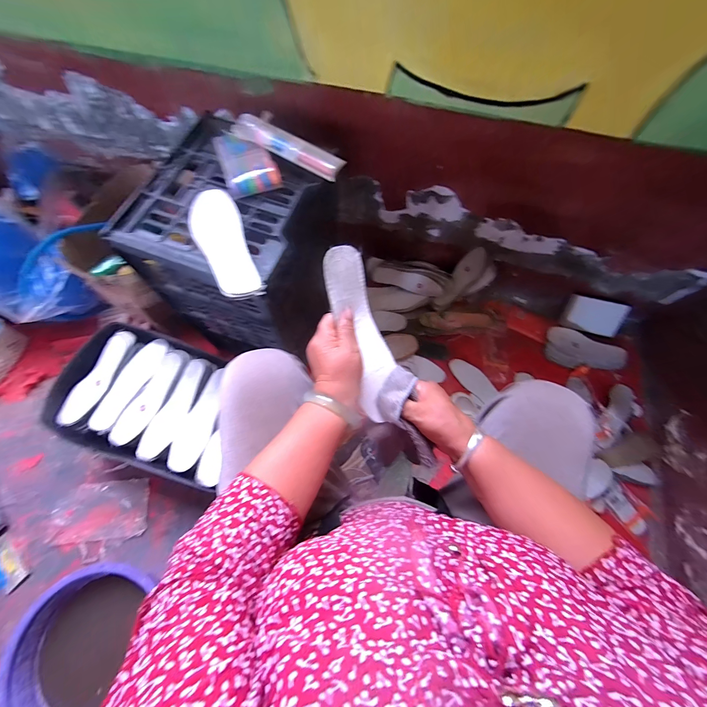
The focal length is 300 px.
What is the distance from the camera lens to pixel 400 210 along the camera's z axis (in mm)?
809

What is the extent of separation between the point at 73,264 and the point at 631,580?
3.619 feet

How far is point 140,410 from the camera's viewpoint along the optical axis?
675mm

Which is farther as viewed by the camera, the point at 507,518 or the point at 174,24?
the point at 174,24

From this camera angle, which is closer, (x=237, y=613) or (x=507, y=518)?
(x=237, y=613)

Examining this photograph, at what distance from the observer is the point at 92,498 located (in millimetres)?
761

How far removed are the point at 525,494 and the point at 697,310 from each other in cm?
97.3

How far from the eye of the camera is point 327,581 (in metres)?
0.22

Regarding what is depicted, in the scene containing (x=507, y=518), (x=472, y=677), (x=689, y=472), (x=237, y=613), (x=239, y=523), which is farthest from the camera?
(x=689, y=472)

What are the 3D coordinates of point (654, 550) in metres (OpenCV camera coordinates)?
(0.743, 0.485, 0.733)

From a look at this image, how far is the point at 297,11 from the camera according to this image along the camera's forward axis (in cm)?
49.7

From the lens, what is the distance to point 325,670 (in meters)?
0.17

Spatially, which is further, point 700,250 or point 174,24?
point 700,250

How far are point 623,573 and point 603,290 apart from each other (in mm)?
895

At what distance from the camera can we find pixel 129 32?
654 mm

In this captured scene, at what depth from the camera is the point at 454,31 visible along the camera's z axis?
0.48m

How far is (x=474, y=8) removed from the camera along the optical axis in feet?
1.51

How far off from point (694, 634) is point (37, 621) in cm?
102.0

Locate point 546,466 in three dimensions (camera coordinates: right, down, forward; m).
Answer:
(0.254, 0.148, 0.390)

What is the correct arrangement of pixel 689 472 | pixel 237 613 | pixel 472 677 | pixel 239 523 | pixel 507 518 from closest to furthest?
pixel 472 677 → pixel 237 613 → pixel 239 523 → pixel 507 518 → pixel 689 472

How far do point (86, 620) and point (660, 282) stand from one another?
1655 mm

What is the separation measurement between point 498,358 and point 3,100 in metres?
1.53

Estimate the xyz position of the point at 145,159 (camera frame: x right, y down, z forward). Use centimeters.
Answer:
(-59.4, -55.3, 84.8)
